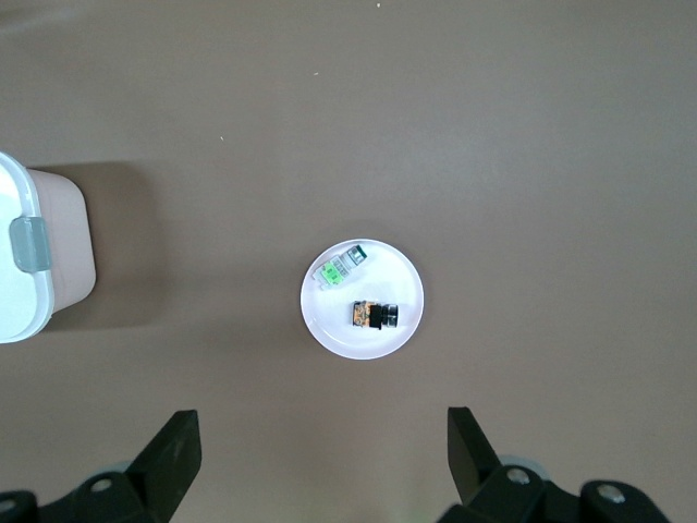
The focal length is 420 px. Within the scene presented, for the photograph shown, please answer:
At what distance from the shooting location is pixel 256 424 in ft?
2.25

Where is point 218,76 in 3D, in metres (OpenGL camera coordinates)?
(-0.194, 0.273, -0.614)

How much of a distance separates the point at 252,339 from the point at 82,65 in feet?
1.58

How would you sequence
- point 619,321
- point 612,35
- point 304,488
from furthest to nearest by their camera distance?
point 304,488
point 619,321
point 612,35

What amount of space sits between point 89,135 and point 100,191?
84 millimetres

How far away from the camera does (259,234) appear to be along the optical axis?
64.4 centimetres

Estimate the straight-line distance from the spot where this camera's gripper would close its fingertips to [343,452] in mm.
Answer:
581

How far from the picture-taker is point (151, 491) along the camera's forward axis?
0.12m

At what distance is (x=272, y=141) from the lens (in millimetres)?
624

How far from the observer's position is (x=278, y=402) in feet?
2.23

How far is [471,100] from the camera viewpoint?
60.6cm

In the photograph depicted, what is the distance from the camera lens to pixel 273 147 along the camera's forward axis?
2.052ft

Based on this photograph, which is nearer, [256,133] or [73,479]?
[256,133]

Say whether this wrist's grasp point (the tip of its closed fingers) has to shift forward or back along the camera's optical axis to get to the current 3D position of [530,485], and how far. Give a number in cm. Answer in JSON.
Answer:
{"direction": "back", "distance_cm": 6.4}

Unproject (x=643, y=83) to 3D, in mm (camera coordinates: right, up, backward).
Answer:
(416, 256, -594)

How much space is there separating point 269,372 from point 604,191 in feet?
1.90

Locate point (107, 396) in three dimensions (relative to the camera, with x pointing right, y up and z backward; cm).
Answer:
(-40.2, -21.9, -68.9)

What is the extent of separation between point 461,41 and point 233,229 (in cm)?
43.0

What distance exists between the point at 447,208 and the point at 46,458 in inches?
30.81

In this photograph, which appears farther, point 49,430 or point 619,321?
point 49,430

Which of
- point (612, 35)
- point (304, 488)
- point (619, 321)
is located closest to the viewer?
point (612, 35)

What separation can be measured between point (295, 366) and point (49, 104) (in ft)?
1.79

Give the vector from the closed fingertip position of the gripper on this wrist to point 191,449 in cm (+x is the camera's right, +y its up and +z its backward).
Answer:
(-4.4, -0.4, 2.1)

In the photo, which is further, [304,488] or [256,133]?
[304,488]

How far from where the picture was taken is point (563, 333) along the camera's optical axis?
2.124 feet

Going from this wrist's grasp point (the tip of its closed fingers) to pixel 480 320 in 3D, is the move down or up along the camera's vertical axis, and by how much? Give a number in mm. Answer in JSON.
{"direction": "down", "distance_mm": 29}

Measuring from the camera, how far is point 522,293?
2.104 ft
